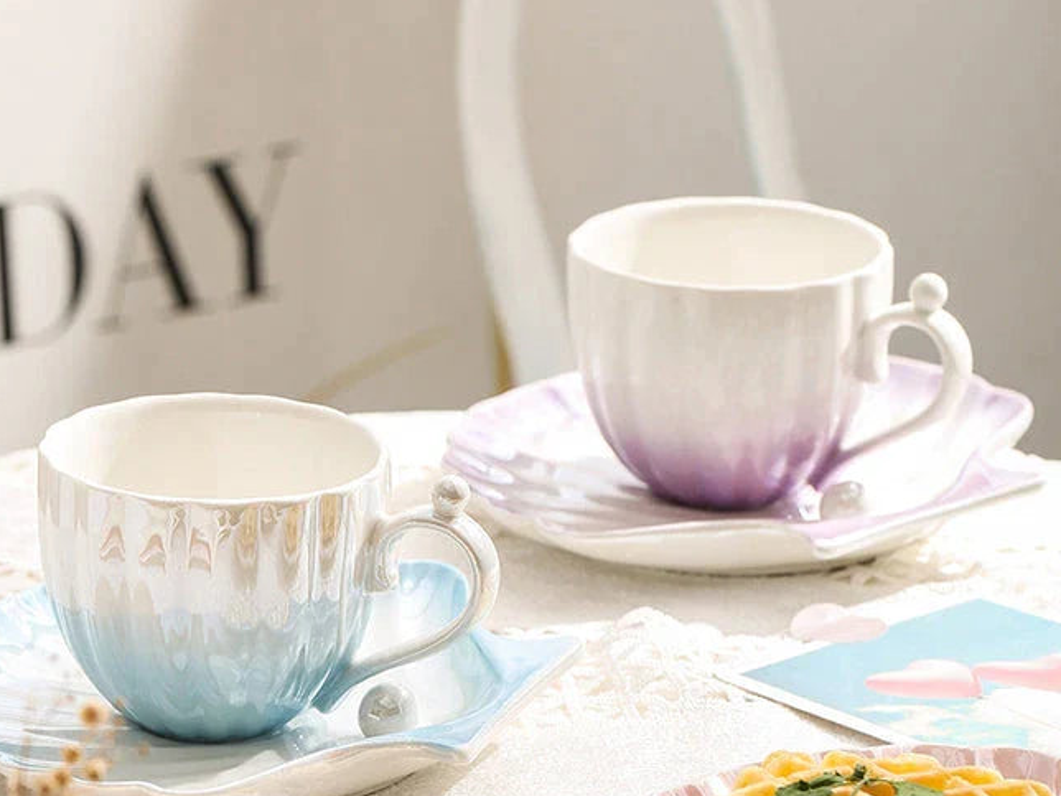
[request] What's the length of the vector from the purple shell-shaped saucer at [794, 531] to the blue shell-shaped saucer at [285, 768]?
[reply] Approximately 19.4 cm.
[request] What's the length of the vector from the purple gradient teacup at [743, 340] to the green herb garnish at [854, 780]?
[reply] Approximately 20.6 cm.
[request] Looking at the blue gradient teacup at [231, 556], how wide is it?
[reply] Approximately 10.4 cm.
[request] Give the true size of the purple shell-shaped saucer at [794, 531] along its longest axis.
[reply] Approximately 16.6 cm.
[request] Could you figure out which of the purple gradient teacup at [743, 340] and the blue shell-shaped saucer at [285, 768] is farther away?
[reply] The purple gradient teacup.
